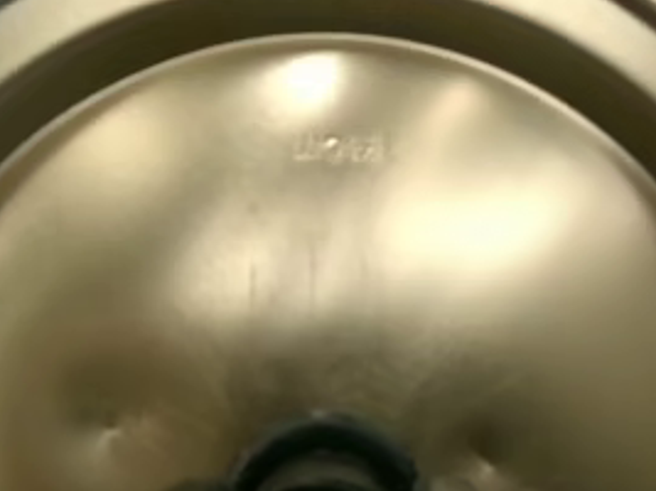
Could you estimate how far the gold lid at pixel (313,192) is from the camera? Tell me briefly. Maybe 144 millimetres.
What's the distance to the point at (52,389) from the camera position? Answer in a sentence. Its depth is about 144 millimetres.
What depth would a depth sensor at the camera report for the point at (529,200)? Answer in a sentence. I'd say 143 millimetres.
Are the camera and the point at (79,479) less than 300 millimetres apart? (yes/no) yes
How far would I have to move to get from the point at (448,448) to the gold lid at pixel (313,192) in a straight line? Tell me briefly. Roughly 43 millimetres.
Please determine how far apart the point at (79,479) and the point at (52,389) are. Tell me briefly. Roughly 14 millimetres in a straight line.
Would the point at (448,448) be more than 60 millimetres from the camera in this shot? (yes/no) yes
